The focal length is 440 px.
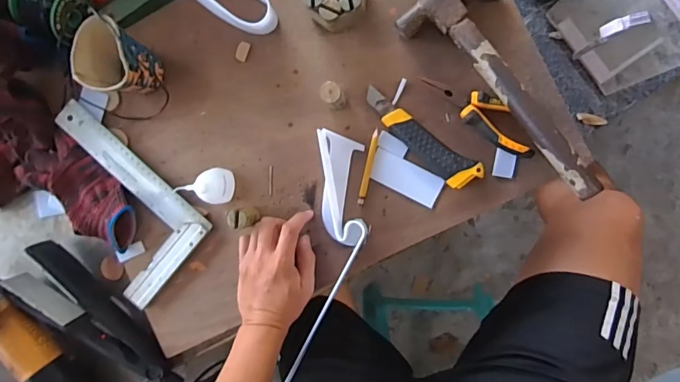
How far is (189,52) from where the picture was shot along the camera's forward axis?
22.33 inches

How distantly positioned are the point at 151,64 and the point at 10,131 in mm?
244

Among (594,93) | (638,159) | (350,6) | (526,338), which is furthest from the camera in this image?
(638,159)

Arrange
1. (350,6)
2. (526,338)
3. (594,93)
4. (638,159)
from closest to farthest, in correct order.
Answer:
(350,6)
(526,338)
(594,93)
(638,159)

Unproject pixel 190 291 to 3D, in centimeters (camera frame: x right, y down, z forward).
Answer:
(-19.8, 13.3, 58.5)

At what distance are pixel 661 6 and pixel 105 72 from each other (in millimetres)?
648

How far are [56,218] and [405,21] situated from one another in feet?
1.778

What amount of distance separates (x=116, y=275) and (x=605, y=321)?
0.645 m

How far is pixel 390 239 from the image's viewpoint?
55.6 cm

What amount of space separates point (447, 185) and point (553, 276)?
199 millimetres

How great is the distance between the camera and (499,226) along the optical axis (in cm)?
127.3

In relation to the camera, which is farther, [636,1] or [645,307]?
[645,307]

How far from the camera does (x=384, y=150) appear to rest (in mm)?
547

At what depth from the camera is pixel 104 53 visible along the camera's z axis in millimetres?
536

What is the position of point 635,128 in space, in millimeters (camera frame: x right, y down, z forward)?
(810, -170, 1207)

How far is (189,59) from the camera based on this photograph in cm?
56.9

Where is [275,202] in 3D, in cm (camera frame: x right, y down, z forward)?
(-8.3, 1.5, 57.0)

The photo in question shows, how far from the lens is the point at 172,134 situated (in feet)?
1.900

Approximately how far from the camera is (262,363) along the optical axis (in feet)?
1.571

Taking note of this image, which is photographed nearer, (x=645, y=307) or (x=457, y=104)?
(x=457, y=104)

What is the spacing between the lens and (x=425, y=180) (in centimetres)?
54.3

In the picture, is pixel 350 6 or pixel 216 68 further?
pixel 216 68

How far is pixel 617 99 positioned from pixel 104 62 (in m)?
0.738
